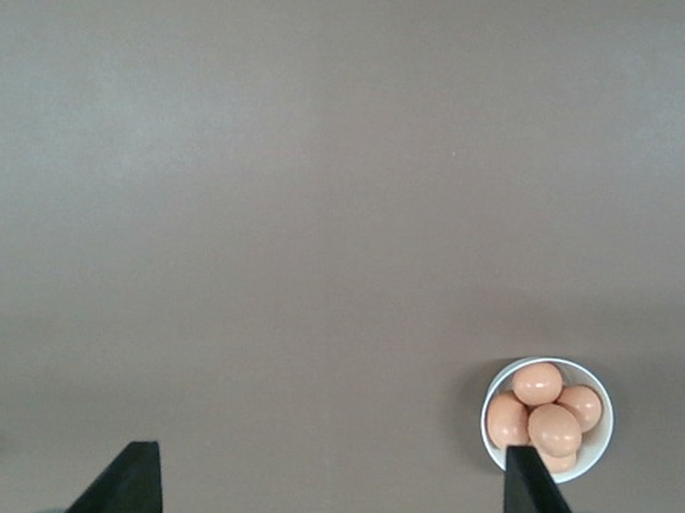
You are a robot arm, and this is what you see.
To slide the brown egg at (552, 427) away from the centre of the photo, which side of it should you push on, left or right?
left
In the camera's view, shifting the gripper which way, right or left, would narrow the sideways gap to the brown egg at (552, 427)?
right
